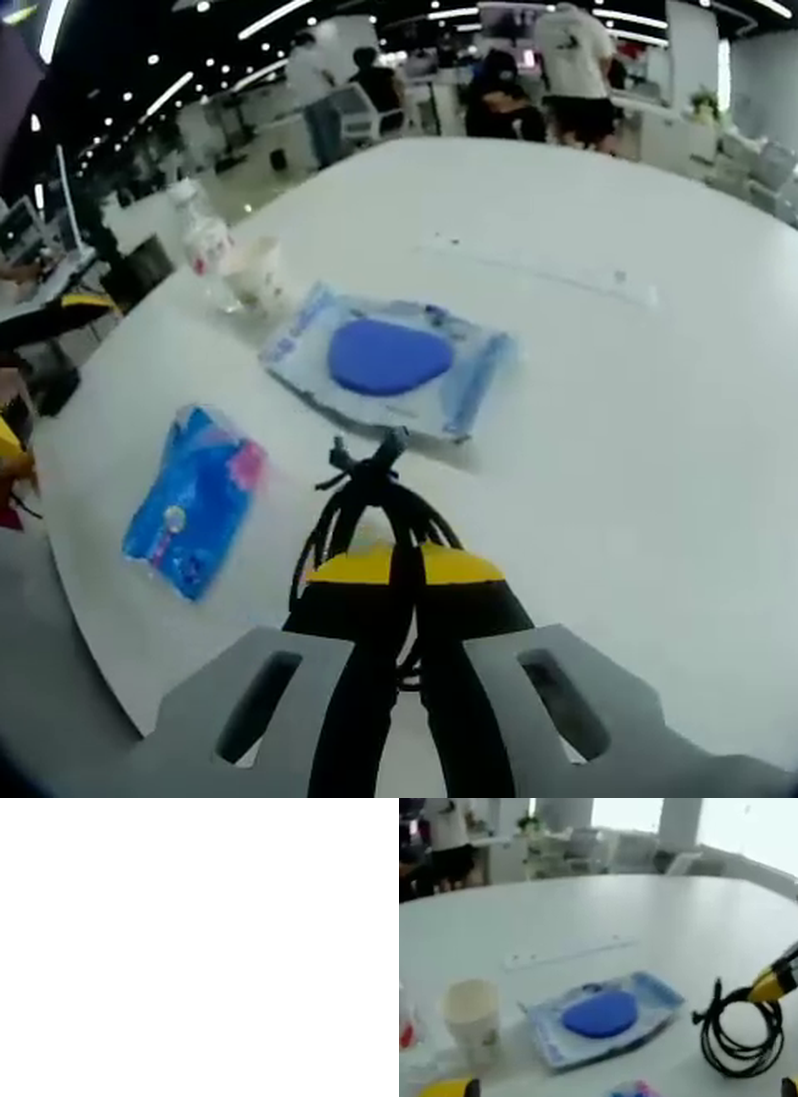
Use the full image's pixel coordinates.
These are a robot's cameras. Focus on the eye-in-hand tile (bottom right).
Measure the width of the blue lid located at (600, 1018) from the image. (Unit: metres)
approx. 0.10 meters
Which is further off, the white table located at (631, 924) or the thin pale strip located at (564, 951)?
the white table
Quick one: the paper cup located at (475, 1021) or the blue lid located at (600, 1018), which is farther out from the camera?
the blue lid
